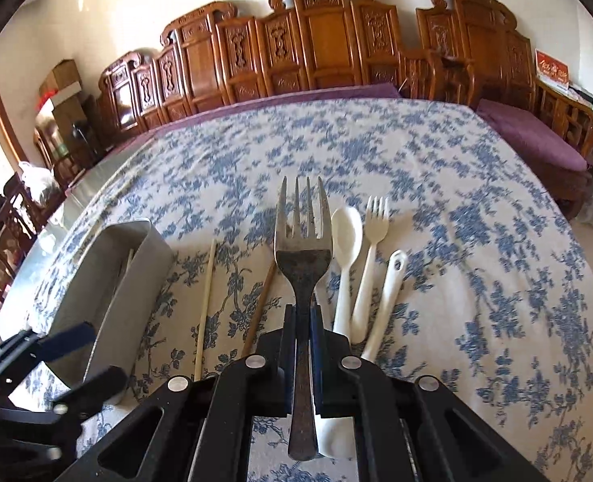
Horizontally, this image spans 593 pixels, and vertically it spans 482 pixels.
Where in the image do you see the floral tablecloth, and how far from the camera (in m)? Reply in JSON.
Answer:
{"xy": [465, 221], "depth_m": 0.231}

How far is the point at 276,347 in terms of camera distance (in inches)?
3.43

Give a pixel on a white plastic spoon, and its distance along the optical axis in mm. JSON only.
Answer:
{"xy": [346, 254], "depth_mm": 229}

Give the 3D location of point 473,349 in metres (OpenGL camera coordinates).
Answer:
(0.138, -0.083, -0.145)

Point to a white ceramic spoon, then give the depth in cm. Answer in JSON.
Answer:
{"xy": [389, 291], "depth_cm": 19.2}

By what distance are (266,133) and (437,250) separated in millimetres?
398

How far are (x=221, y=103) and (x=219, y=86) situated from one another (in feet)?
0.336

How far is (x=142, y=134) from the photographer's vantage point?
1318mm

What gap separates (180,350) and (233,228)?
0.498 feet

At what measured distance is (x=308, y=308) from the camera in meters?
0.117

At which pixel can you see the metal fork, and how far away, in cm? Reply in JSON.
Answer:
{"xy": [302, 262], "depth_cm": 12.1}

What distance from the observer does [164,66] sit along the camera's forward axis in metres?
1.086

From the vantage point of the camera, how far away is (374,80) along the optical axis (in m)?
0.977

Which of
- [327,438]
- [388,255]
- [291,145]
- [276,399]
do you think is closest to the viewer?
[276,399]

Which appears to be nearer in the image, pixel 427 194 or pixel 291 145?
pixel 427 194

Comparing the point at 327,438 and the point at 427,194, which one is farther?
the point at 427,194

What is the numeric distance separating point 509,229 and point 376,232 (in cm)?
17.0

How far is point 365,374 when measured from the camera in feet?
0.230

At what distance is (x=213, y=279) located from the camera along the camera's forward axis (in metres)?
0.244

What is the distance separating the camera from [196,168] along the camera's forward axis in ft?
1.404

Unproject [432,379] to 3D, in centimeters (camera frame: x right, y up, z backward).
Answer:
(4.5, -4.5, -6.4)

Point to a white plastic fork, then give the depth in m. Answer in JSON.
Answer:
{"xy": [370, 258], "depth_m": 0.217}
